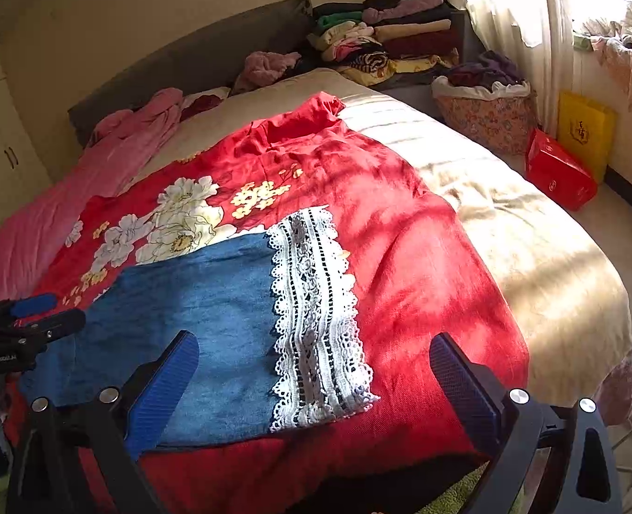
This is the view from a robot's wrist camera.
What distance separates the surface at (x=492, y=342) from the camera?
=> About 16.5 centimetres
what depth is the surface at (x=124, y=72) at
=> About 150.3 centimetres
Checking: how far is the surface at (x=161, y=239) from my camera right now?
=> About 40.0 centimetres
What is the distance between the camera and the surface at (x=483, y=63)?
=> About 104.8 centimetres
